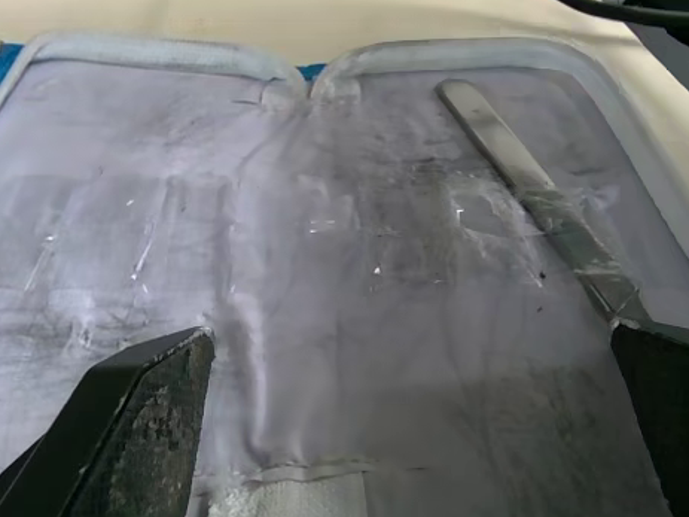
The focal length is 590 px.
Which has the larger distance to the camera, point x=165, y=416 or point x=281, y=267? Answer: Point x=281, y=267
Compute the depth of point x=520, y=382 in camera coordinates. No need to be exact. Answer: Approximately 10cm
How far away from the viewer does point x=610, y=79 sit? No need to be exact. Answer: Approximately 17cm
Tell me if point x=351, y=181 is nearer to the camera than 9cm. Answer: No
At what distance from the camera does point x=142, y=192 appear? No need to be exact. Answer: Approximately 14cm
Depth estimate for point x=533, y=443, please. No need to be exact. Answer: Approximately 9cm
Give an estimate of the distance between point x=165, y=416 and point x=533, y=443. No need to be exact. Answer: Approximately 6cm
